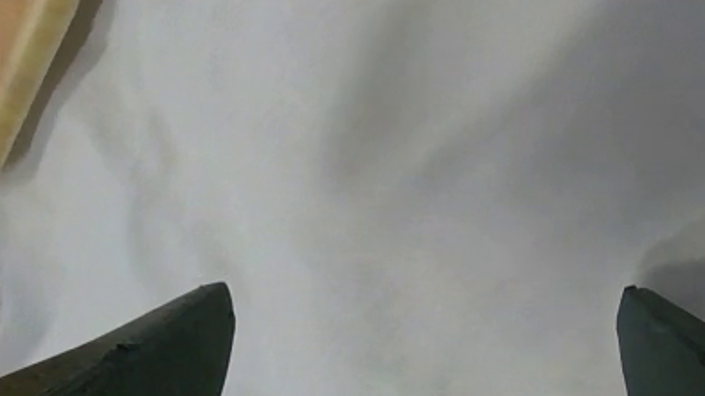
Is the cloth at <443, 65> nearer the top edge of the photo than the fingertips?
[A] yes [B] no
[A] yes
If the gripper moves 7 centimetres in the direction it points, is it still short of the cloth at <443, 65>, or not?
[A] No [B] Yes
[A] No
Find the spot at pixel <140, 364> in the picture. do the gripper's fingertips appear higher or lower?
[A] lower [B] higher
[B] higher
